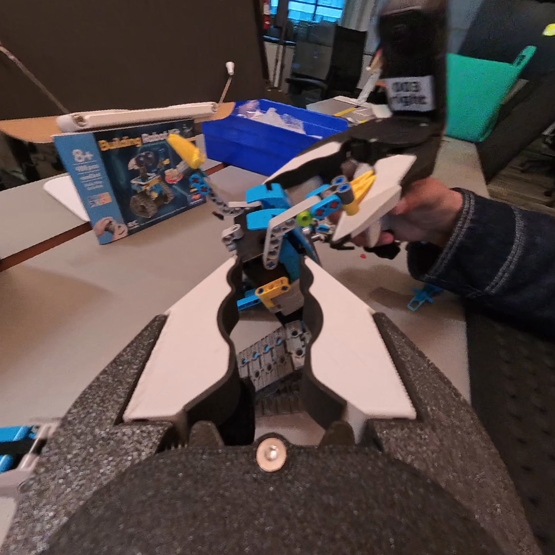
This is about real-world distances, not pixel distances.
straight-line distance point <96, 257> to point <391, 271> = 404 mm
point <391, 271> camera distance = 397 mm
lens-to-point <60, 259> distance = 319 mm
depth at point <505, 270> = 281 mm
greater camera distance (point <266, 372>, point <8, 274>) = point <8, 274>
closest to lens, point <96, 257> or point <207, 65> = point <96, 257>
